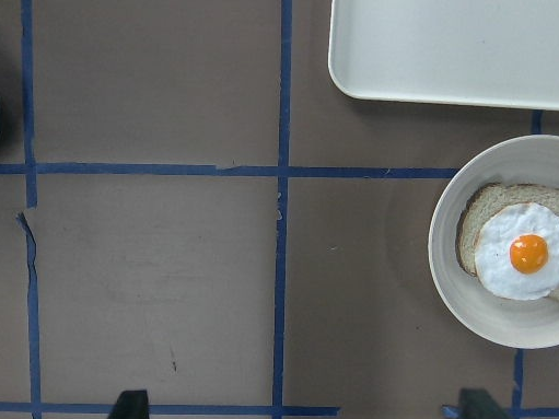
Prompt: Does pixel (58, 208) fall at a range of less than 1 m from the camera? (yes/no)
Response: yes

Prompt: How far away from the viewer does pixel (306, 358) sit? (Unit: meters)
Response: 0.507

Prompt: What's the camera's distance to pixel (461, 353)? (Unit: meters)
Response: 0.511

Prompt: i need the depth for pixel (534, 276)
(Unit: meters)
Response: 0.477

